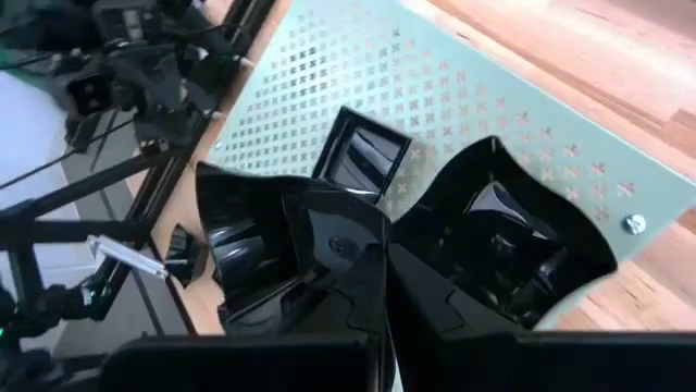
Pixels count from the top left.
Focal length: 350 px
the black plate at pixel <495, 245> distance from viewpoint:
18.4 centimetres
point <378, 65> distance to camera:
26.1 centimetres
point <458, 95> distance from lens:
22.6 centimetres
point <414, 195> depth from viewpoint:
23.9 centimetres
